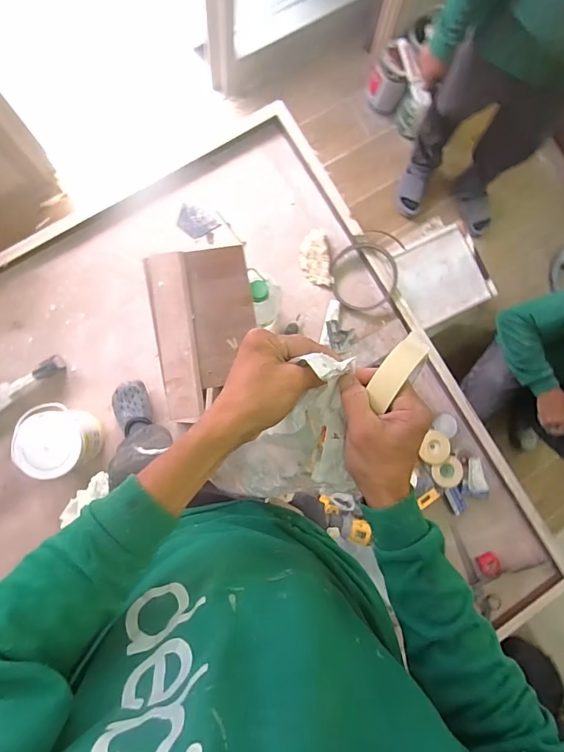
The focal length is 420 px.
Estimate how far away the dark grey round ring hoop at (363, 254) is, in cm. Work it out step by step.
Edge pixels: (363, 240), (363, 314)
Real size: about 24.1 cm
Size in pixels = 314 - 240 = 74 px
Depth = focal length * real size / size in pixels = 420 * 24.1 / 74 = 136.8 cm
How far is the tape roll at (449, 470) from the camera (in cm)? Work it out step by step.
Edge pixels: (433, 480), (462, 465)
Real size: about 10.1 cm
Size in pixels = sqrt((462 - 433)^2 + (480 - 465)^2) = 33 px
Depth = focal length * real size / size in pixels = 420 * 10.1 / 33 = 128.5 cm
